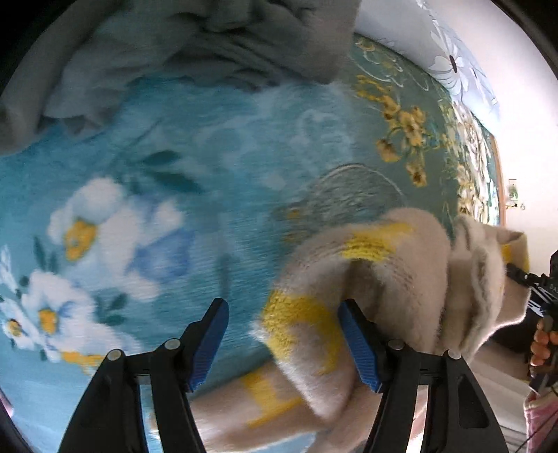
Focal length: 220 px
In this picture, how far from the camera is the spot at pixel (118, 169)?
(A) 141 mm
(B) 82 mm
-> B
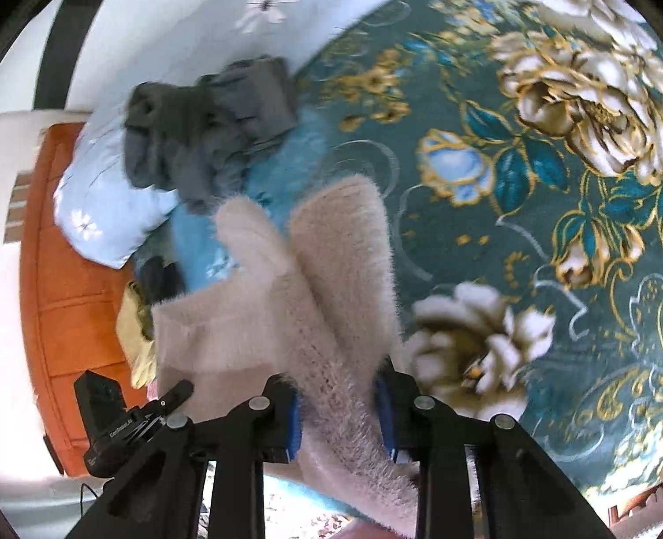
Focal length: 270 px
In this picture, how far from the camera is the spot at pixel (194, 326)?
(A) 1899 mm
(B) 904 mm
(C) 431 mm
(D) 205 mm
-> D
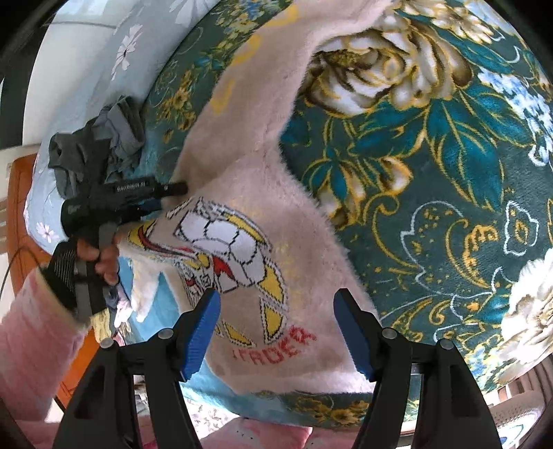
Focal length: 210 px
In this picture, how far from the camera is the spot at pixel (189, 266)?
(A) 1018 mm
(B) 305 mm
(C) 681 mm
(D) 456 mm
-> B
